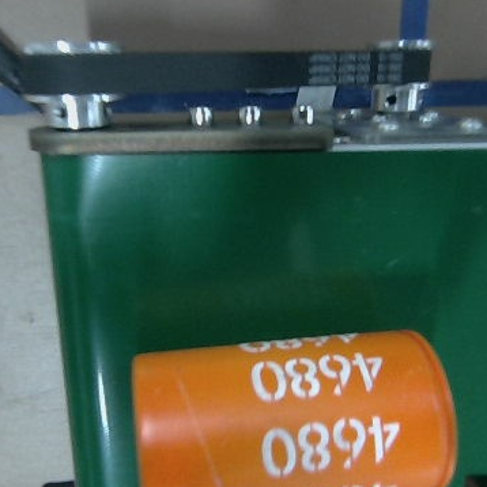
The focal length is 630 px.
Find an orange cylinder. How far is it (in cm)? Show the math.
Location: (264, 427)
Opposite edges: (137, 442), (453, 408)
Size in the image = √((453 − 137)² + (442 − 408)²) = 318 px
Real size ≈ 8.3 cm
Depth = focal length × real size ÷ size in the image = 630 × 8.3 ÷ 318 = 16.4 cm
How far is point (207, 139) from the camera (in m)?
0.169
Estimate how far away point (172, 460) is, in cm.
15.5
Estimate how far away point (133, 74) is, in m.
0.164
